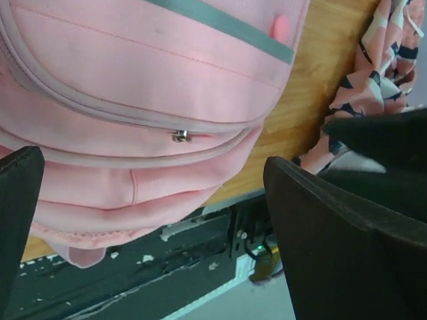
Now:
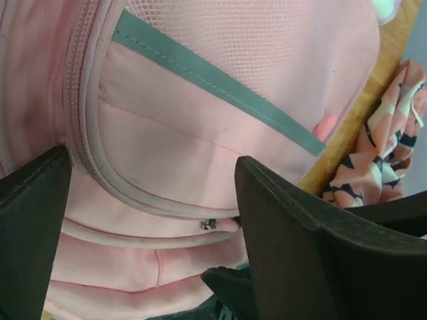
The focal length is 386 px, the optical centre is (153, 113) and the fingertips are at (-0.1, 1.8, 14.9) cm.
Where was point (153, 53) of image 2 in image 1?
out of view
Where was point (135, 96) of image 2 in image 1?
[49, 0]
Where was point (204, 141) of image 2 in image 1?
[139, 44]
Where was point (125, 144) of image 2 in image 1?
[53, 47]
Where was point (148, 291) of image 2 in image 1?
[124, 208]
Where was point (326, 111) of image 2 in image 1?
[277, 13]
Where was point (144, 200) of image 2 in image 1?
[93, 104]
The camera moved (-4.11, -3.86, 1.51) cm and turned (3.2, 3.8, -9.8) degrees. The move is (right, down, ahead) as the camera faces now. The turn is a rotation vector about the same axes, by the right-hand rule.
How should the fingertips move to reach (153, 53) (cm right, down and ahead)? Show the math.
Same point in image 1: out of view, so can't triangulate
Estimated depth ≈ 13.1 cm
Right of the camera = (x - centre x) · depth / focal length = (153 - 153) · 13.1 / 386 = 0.0 cm
Down from the camera = (y - centre y) · depth / focal length = (53 - 113) · 13.1 / 386 = -2.0 cm
From the fingertips = (right, down, depth) - fingertips = (0.0, -2.0, 13.1) - (-0.1, 1.8, 14.9) = (0.1, -3.8, -1.8) cm
If I closed now, would that point be between the fingertips? no
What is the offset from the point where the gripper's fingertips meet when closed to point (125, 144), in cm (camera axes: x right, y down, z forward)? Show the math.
Same point in image 1: (53, 47)
Lens distortion: small
With the camera's turn undone = (53, 47) rotated by (-3.2, -3.8, 9.8) degrees = (37, 50)
Shift in y = 50 - 144 = -94 px
Pixels from centre = 50 - 113 = -63 px
Depth = (focal length · move down - pixels from centre · move ahead) / shift = (386 · (-3.86) - (-63) · 1.51) / (-94) = (-1489.96 - (-95.13)) / (-94) = -1394.83 / (-94) = 14.8 cm
Right of the camera = (x - centre x) · depth / focal length = (125 - 153) · 14.8 / 386 = -1.1 cm
Down from the camera = (y - centre y) · depth / focal length = (144 - 113) · 14.8 / 386 = 1.2 cm
From the fingertips = (right, down, depth) - fingertips = (-1.1, 1.2, 14.8) - (-0.1, 1.8, 14.9) = (-1.0, -0.6, -0.1) cm
If I closed now, would that point be between the fingertips? yes
